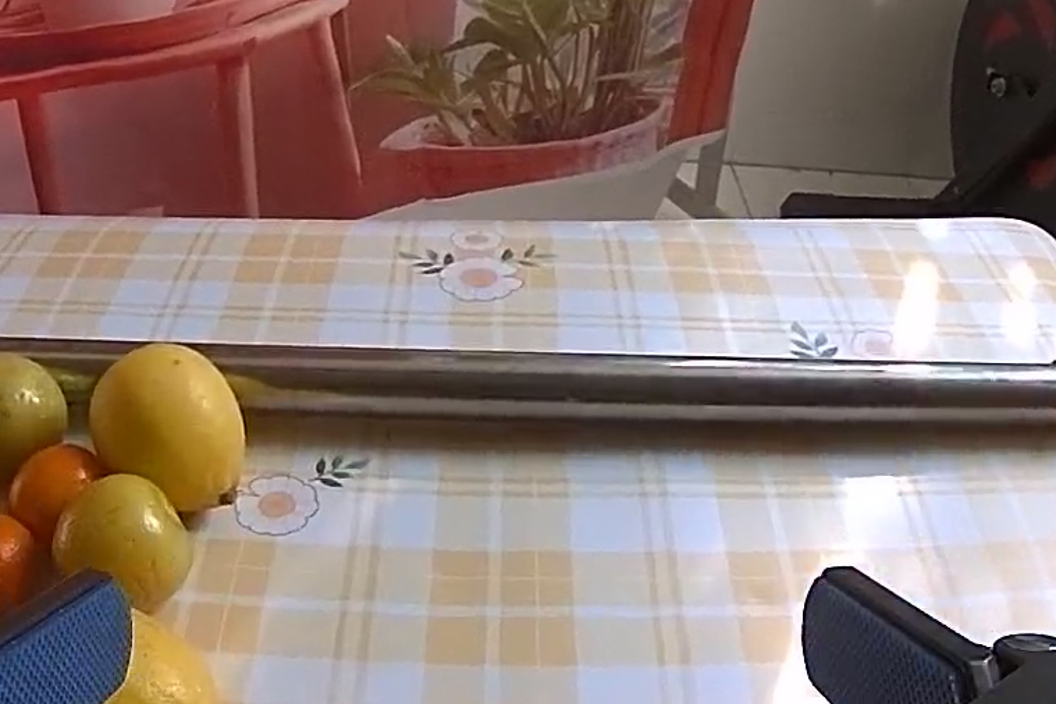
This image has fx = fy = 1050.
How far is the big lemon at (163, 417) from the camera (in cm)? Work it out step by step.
Real size ≈ 6.0 cm
Opposite edges: (97, 381), (242, 461)
Size in the image = √((242 - 97)² + (461 - 381)²) = 166 px
Depth = focal length × real size / size in the image = 1050 × 6.0 / 166 = 38.0 cm
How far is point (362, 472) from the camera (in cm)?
39.1
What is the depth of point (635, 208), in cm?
120.7
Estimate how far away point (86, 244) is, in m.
0.52
